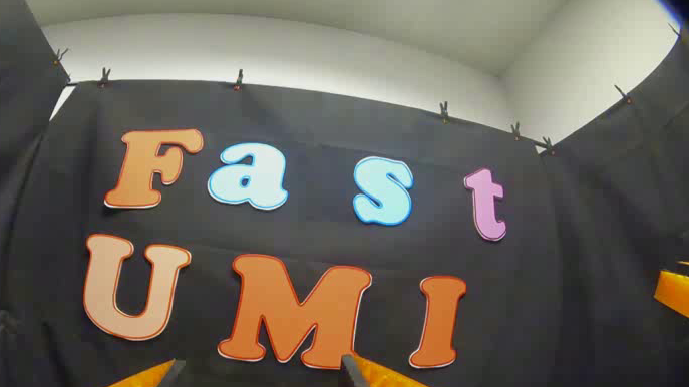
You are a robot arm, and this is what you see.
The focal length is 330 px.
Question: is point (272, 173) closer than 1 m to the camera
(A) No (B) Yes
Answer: (B) Yes

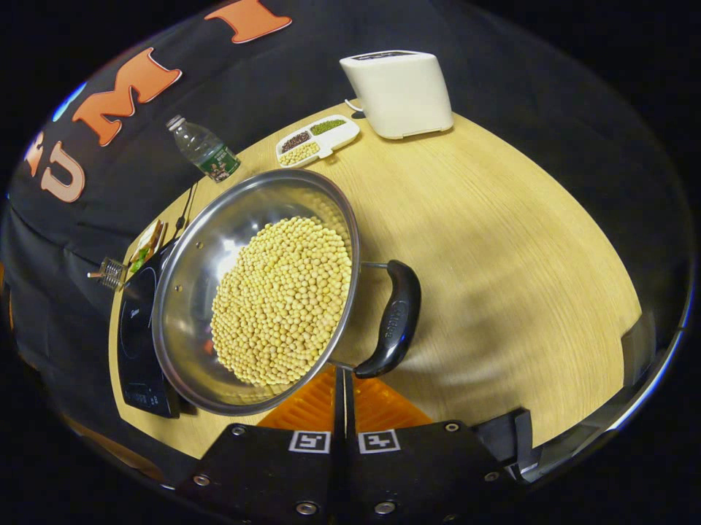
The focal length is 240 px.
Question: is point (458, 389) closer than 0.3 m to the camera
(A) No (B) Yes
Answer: (B) Yes

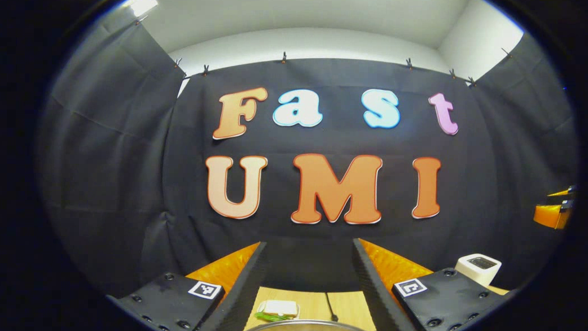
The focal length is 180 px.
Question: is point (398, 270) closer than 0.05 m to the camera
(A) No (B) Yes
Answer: (A) No

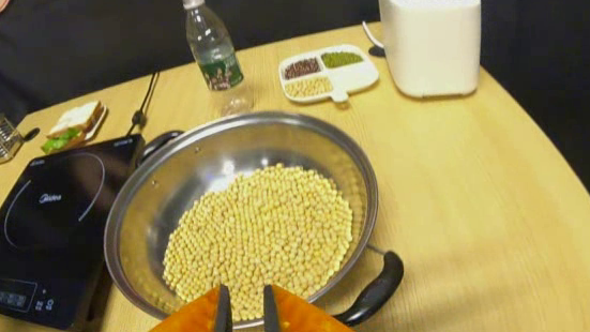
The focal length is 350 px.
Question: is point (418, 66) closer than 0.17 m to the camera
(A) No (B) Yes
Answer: (A) No

